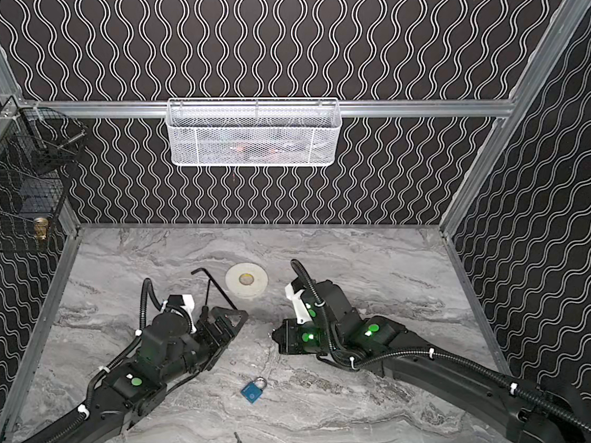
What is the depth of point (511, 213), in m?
0.96
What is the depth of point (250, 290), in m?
1.07
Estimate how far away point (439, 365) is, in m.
0.52
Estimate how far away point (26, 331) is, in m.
1.02
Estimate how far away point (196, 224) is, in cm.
126.1
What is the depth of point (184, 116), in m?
0.94
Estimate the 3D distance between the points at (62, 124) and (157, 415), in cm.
75.5
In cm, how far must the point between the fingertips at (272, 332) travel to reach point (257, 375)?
15.5
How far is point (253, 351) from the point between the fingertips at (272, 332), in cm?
16.0
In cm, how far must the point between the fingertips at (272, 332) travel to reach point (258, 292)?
24.5
